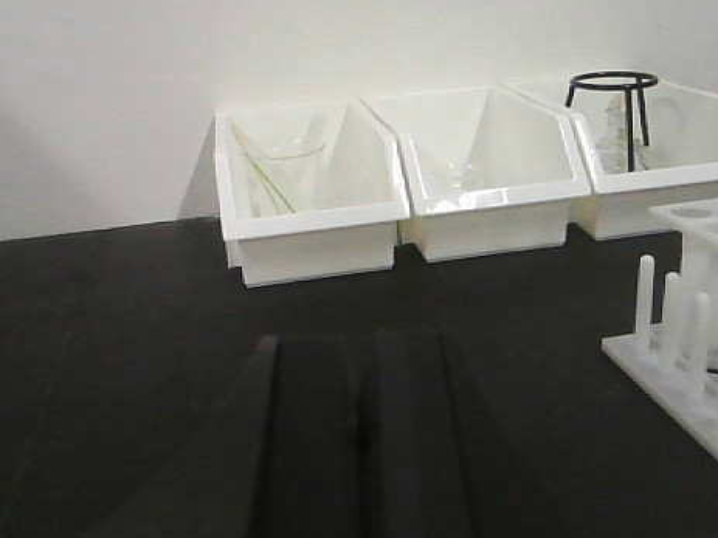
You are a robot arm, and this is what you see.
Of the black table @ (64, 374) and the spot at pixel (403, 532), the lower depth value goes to the spot at pixel (403, 532).
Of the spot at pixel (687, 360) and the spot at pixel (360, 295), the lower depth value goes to the spot at pixel (687, 360).
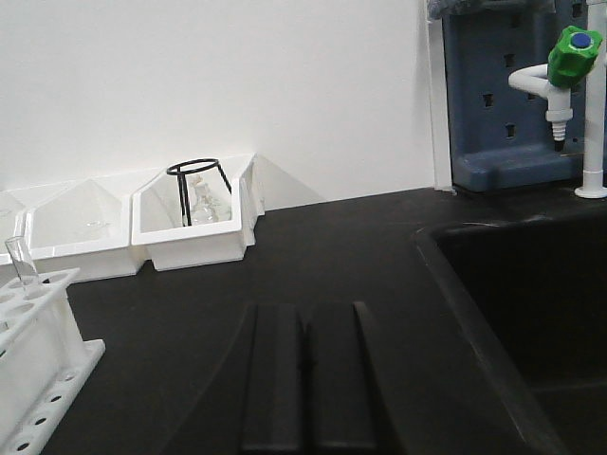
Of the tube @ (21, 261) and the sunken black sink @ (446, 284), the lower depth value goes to the tube.
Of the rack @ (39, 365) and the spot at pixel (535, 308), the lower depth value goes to the rack @ (39, 365).
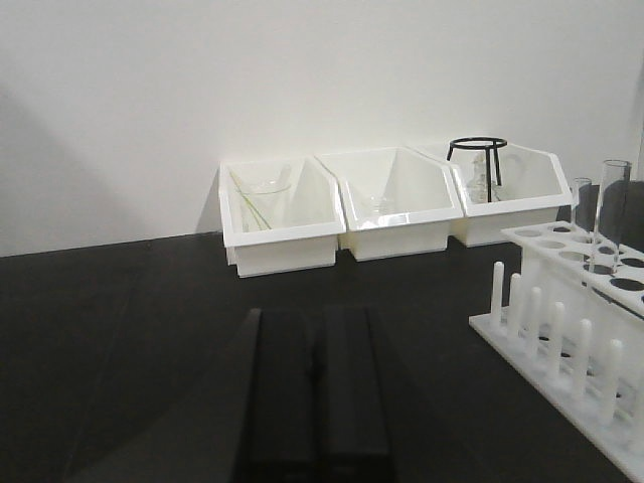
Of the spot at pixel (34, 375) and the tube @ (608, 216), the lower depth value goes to the tube @ (608, 216).
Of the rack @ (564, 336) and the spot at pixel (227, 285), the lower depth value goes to the rack @ (564, 336).
